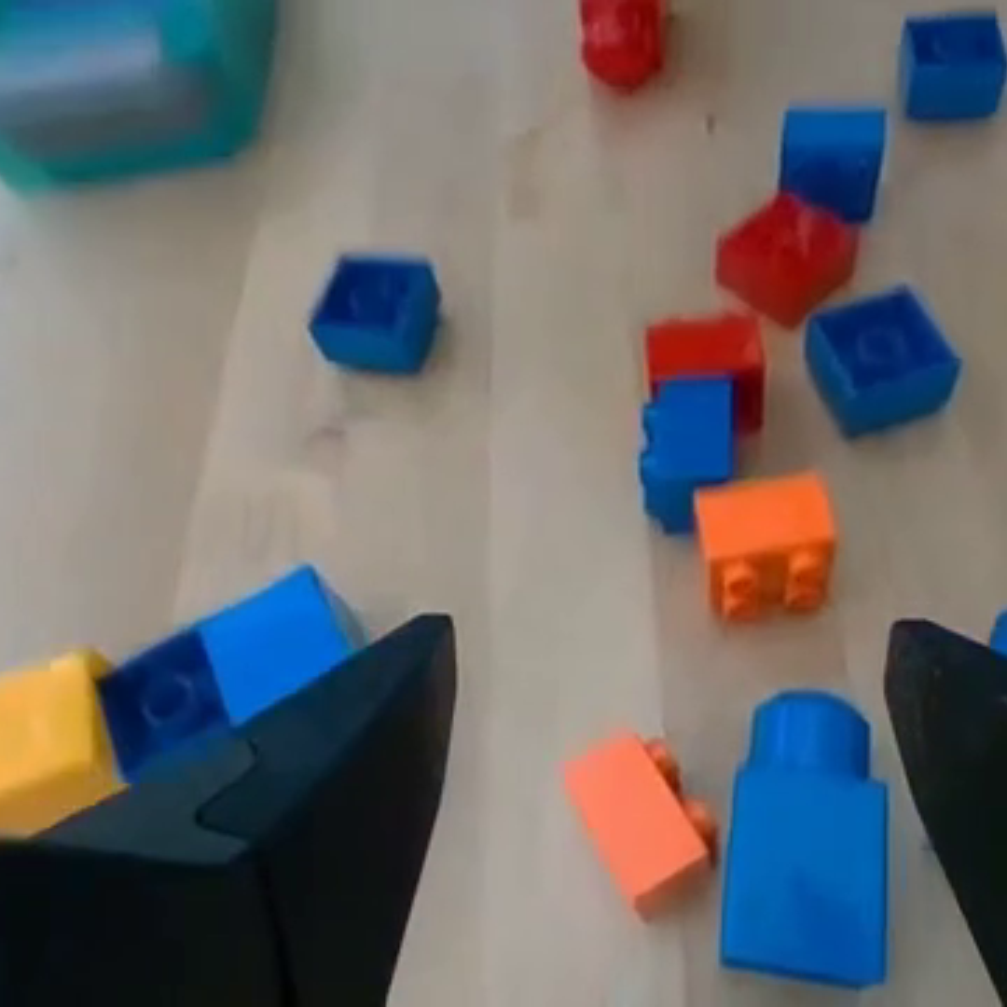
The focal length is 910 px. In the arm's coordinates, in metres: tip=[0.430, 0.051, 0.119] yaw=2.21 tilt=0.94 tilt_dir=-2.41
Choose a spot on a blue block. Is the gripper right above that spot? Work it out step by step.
Blue block: at (804, 837)
Spot straight below the gripper: (704, 851)
Gap right in the picture ≈ 0.021 m
Gap up in the picture ≈ 0.001 m
Picture right, in the arm's axes = (cos(yaw), sin(yaw)) = (cos(2.21), sin(2.21)) = (-0.597, 0.803)
Picture up, in the arm's axes = (-sin(yaw), cos(yaw)) = (-0.803, -0.597)
Move = gap right · picture right + gap up · picture up = 0.021 · (-0.597, 0.803) + 0.001 · (-0.803, -0.597) = (-0.013, 0.016) m
Goal = tip + move = (0.430, 0.051) + (-0.013, 0.016) = (0.417, 0.067) m
Distance to move = √((-0.013)² + 0.016²) = 0.021 m
Lined up (within 0.02 m)? 0.021 ≥ 0.02, so no
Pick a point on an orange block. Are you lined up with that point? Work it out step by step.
Orange block: at (770, 546)
Spot straight below the gripper: (704, 851)
Gap right in the picture ≈ 0.021 m
Gap up in the picture ≈ 0.068 m
Picture right, in the arm's axes = (cos(yaw), sin(yaw)) = (cos(2.21), sin(2.21)) = (-0.597, 0.803)
Picture up, in the arm's axes = (-sin(yaw), cos(yaw)) = (-0.803, -0.597)
Move = gap right · picture right + gap up · picture up = 0.021 · (-0.597, 0.803) + 0.068 · (-0.803, -0.597) = (-0.067, -0.024) m
Goal = tip + move = (0.430, 0.051) + (-0.067, -0.024) = (0.363, 0.027) m
Distance to move = √((-0.067)² + (-0.024)²) = 0.071 m
Lined up (within 0.02 m)? 0.071 ≥ 0.02, so no
